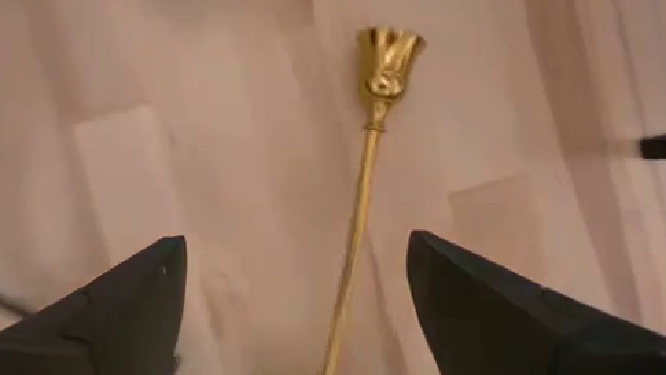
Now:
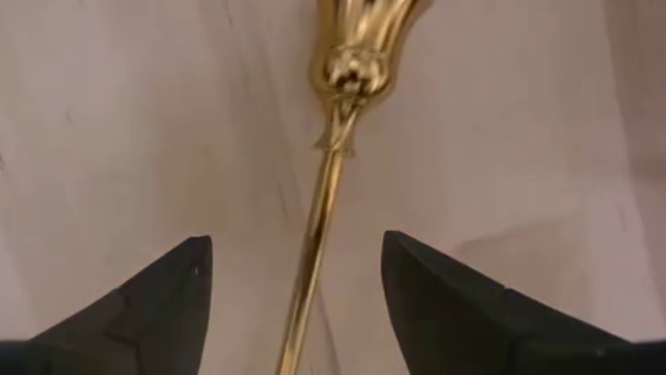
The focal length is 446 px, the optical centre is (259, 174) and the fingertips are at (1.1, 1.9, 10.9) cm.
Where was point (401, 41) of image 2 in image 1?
[409, 68]
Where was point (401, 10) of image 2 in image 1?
[408, 50]
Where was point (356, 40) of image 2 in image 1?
[384, 66]
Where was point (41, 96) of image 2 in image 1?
[198, 106]
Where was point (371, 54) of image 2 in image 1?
[393, 74]
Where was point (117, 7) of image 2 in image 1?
[241, 57]
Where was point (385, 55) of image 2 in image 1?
[400, 75]
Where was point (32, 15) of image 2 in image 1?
[193, 61]
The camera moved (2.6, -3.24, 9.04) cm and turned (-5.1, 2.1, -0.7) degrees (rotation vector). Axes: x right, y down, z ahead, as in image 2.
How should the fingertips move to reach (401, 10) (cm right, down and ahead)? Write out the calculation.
Same point in image 1: (408, 50)
Lens distortion: small
Corrected for the turn = (408, 50) rotated by (5.1, -2.1, 0.7) degrees = (396, 10)
Disparity in x = 396 - 401 = -5 px, too small to triangulate
Depth by eye ≈ 11.8 cm
Right of the camera = (x - centre x) * depth / focal length = (401 - 259) * 11.8 / 446 = 3.8 cm
Down from the camera = (y - centre y) * depth / focal length = (10 - 174) * 11.8 / 446 = -4.3 cm
From the fingertips = (right, down, depth) - fingertips = (3.8, -4.3, 11.8) - (1.1, 1.9, 10.9) = (2.7, -6.2, 0.9) cm
Would closing now pinch that exact spot? no
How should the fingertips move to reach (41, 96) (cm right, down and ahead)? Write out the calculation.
Same point in image 1: (198, 106)
Lens distortion: small
Corrected for the turn = (198, 106) rotated by (5.1, -2.1, 0.7) degrees = (181, 63)
Disparity in x = 181 - 41 = 140 px
Pixels from centre = 181 - 259 = -78 px
Depth = (focal length * move right - pixels from centre * move ahead) / disparity = (446 * 2.6 - (-78) * 9.04) / 140 = (1159.6 - (-705.12)) / 140 = 1864.72 / 140 = 13.3 cm
Right of the camera = (x - centre x) * depth / focal length = (41 - 259) * 13.3 / 446 = -6.5 cm
Down from the camera = (y - centre y) * depth / focal length = (96 - 174) * 13.3 / 446 = -2.3 cm
From the fingertips = (right, down, depth) - fingertips = (-6.5, -2.3, 13.3) - (1.1, 1.9, 10.9) = (-7.6, -4.2, 2.4) cm
Would closing now pinch that exact spot? no
